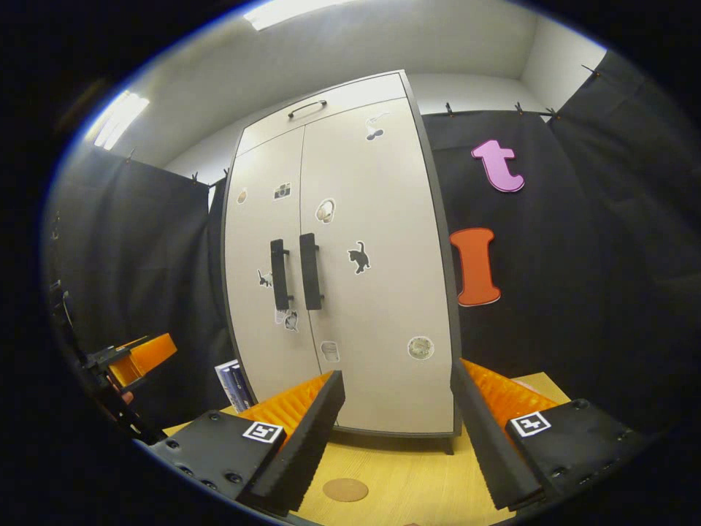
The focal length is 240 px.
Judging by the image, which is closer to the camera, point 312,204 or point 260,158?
point 312,204

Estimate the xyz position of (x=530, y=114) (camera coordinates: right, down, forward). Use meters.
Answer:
(0.836, -0.868, 0.664)

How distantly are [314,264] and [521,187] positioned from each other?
0.842 meters

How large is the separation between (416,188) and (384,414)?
471 millimetres

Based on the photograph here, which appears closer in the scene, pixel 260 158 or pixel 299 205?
pixel 299 205

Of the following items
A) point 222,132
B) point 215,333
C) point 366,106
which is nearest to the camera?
point 366,106

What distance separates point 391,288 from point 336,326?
12.2cm

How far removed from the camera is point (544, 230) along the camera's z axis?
646mm

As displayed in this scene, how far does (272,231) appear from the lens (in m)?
0.463

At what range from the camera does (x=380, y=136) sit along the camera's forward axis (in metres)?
0.388

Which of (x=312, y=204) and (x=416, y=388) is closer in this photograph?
(x=416, y=388)

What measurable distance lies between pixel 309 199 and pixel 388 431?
1.796 ft

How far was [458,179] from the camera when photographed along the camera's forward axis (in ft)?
2.511

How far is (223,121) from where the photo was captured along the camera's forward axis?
1796 mm

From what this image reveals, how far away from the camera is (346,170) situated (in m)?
0.405

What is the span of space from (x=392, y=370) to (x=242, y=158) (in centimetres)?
69.5

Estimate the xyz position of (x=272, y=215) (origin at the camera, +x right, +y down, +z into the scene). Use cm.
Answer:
(-16.9, -11.2, 46.7)

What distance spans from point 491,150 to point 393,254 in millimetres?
801

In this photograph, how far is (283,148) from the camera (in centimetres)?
48.5

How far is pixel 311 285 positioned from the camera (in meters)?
0.375

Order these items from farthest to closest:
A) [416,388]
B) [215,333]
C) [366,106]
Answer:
[215,333] → [366,106] → [416,388]

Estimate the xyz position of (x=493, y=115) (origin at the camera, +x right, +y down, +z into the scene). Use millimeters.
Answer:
(633, -818, 738)

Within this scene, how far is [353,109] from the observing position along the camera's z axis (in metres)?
0.423
